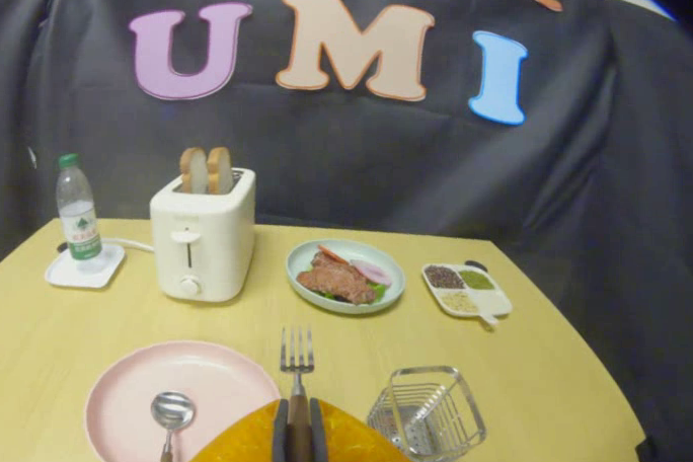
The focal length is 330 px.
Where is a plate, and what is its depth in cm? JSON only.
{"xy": [361, 249], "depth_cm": 65.5}
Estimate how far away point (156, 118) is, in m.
0.658
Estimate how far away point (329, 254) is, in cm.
59.6
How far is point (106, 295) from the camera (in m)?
0.461
